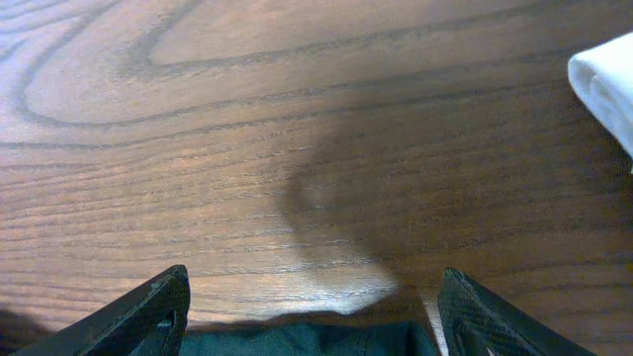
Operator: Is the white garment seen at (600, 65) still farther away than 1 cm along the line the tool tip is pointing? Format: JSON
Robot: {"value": true}
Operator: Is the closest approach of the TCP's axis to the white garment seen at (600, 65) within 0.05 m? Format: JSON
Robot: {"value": false}
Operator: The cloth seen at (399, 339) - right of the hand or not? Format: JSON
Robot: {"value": true}
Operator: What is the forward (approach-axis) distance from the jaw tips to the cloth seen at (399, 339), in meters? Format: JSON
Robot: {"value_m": 0.007}
